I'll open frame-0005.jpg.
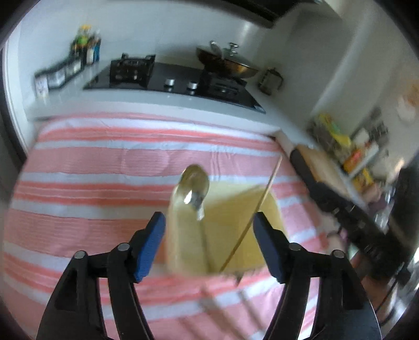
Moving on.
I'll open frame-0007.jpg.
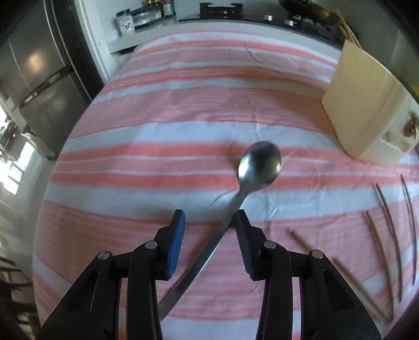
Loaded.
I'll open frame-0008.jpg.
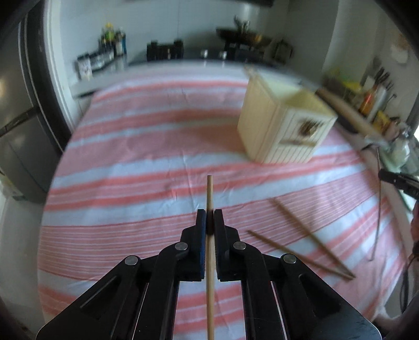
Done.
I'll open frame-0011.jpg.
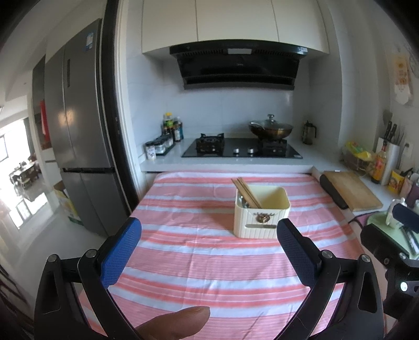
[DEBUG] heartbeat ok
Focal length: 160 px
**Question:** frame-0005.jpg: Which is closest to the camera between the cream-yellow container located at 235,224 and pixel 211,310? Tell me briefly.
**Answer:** Pixel 211,310, by the look of it.

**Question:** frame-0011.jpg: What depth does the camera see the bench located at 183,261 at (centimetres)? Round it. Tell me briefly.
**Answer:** 41 cm, roughly.

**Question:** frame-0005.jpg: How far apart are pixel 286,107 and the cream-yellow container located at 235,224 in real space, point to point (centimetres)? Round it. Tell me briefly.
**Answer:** I'd say 82 cm.

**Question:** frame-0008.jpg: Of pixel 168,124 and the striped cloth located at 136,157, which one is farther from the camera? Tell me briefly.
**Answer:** My answer is pixel 168,124.

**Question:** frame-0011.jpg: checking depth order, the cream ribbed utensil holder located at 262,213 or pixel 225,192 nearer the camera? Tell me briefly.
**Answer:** Pretty sure it's the cream ribbed utensil holder located at 262,213.

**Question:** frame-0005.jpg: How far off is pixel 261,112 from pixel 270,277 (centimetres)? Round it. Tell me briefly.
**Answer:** About 63 cm.

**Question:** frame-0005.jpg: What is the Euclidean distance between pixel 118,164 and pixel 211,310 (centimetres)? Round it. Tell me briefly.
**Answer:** About 36 cm.

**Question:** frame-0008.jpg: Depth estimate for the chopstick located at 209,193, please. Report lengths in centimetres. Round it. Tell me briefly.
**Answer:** It's roughly 14 cm from the lens.

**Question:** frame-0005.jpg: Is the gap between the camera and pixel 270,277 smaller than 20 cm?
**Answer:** no

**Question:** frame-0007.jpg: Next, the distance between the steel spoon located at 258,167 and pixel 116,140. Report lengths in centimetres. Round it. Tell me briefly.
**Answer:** Looks like 16 cm.

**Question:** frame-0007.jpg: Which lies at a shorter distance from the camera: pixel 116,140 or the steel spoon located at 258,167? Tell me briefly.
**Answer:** The steel spoon located at 258,167 sits closer.

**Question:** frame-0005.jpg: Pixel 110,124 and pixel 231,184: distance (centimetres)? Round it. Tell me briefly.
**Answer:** Close to 38 cm.

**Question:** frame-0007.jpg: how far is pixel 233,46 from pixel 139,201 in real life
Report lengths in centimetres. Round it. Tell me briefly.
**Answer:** Estimated: 41 cm.

